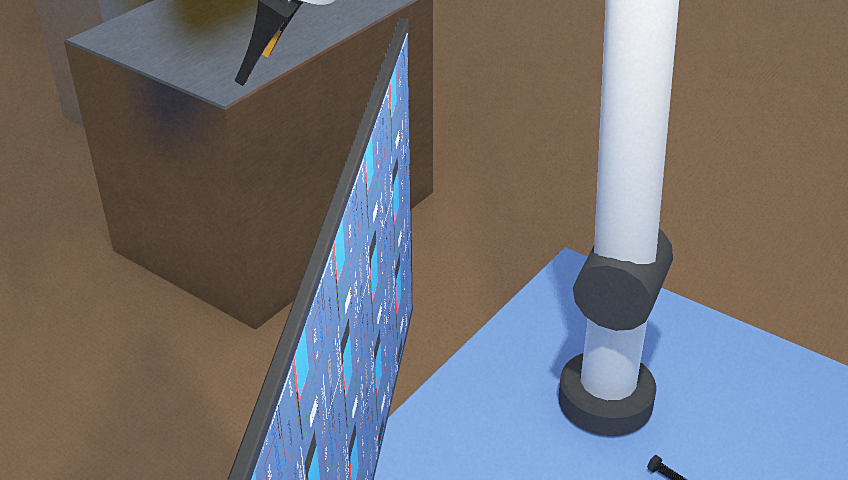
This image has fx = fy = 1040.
Is point column 610, row 411 or point column 99, row 107 the nearer one?
(1) point column 99, row 107
(2) point column 610, row 411
=> 2
Please determine how far apart point column 366, row 153 and point column 567, row 406 are.
(1) 49.5 cm
(2) 23.9 cm
(3) 11.5 cm
(4) 102.8 cm
=> 1
Point column 567, row 406 — depth?
(1) 225.3 cm
(2) 109.7 cm
(3) 462.4 cm
=> 2
Relative to the camera, is point column 593, row 326 farther off than point column 176, row 209?
(1) Yes
(2) No
=> 2
distance from camera to point column 649, row 388?
(1) 109.6 cm
(2) 64.6 cm
=> 1
Give me the direct distance from point column 176, row 209 to point column 649, row 388.
(1) 130.4 cm
(2) 212.7 cm
(3) 347.0 cm
=> 1
